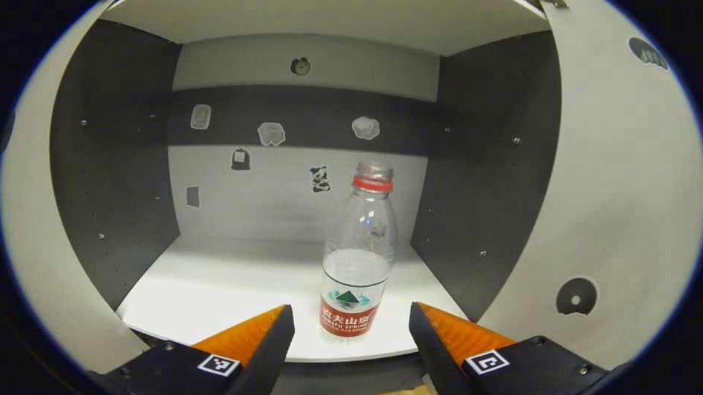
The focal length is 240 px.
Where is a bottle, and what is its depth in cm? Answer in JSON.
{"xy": [362, 238], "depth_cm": 17.6}
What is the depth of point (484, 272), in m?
0.249
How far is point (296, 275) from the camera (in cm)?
34.8
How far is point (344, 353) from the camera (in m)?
0.209
